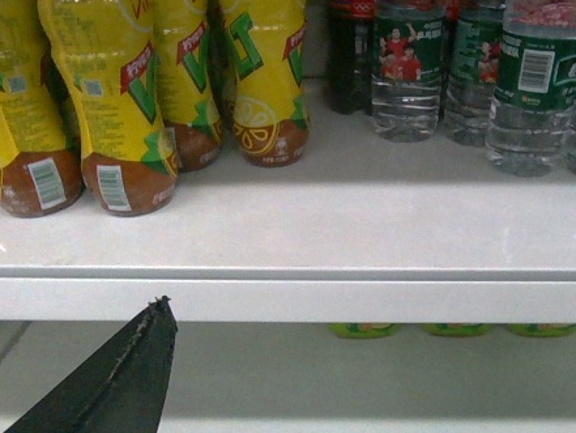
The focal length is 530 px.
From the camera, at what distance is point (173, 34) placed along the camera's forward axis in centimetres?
39.0

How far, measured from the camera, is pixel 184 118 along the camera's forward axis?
425 mm

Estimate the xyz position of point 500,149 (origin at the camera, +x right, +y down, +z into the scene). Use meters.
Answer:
(0.177, -0.056, 0.423)

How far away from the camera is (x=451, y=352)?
0.59 meters

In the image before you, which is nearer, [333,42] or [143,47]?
[143,47]

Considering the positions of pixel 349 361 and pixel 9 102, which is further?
pixel 349 361

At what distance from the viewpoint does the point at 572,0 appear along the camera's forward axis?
349mm

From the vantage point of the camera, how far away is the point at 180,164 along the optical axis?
44.5 cm

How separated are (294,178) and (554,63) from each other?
0.22m

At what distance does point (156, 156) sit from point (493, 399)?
1.352 feet

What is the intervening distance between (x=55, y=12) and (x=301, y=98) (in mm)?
191

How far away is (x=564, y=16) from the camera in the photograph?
35.3 centimetres

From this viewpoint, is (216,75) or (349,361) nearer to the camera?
(216,75)

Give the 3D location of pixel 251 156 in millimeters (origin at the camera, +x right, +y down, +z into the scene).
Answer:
(-30, -51, 450)

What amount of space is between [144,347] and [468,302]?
278 mm

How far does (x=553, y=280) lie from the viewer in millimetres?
323

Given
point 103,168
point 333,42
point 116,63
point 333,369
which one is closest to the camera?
point 116,63

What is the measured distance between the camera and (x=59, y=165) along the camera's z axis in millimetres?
389

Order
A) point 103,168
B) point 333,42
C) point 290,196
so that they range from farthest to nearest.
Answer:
point 333,42 → point 290,196 → point 103,168

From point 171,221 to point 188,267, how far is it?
57mm

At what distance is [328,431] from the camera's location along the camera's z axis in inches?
20.40

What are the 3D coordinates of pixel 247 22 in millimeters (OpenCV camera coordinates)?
(-29, -141, 385)

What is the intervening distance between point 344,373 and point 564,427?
0.23 m
